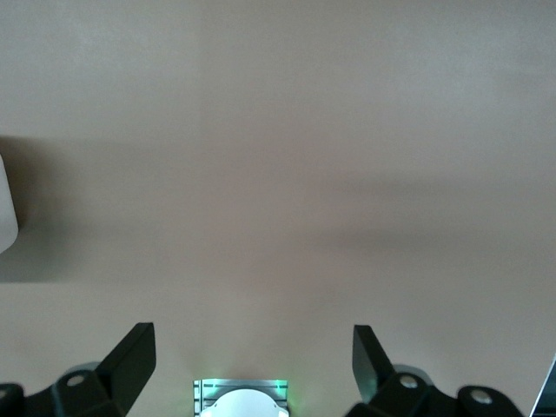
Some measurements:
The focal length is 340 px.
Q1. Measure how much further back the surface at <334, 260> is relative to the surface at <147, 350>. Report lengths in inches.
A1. 18.6

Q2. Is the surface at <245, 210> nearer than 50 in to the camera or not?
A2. Yes

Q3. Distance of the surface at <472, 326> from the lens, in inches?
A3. 26.9

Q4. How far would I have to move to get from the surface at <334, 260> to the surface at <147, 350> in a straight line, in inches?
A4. 19.6

